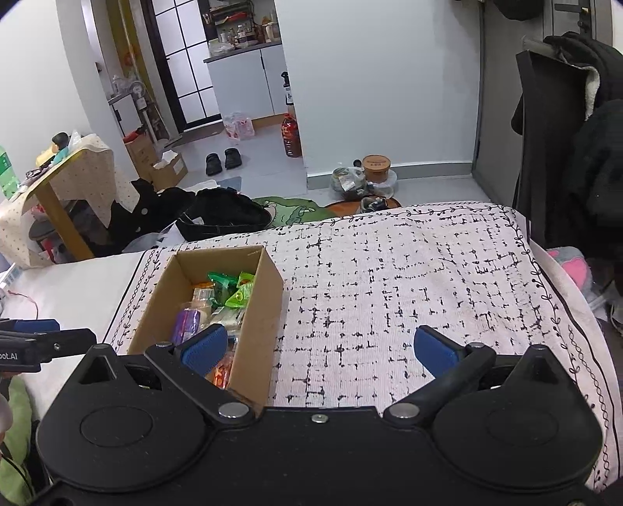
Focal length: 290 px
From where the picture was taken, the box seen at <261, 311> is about 33.7cm away.
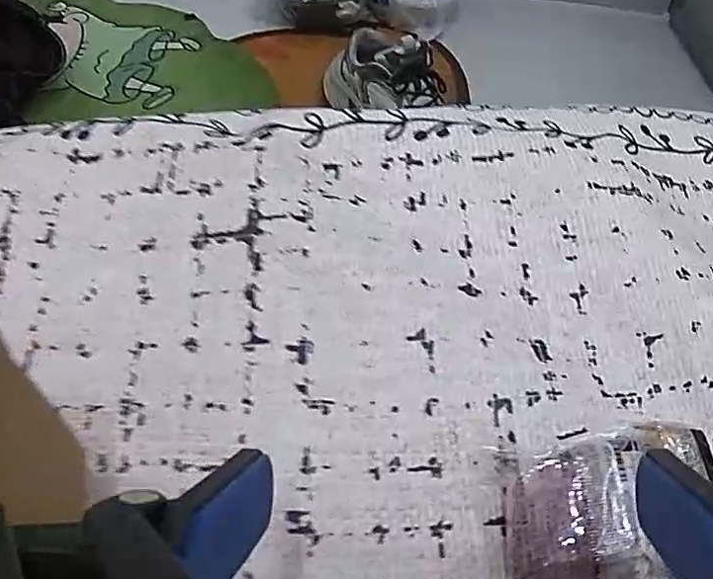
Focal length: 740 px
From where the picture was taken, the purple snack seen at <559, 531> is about 18.7cm away.
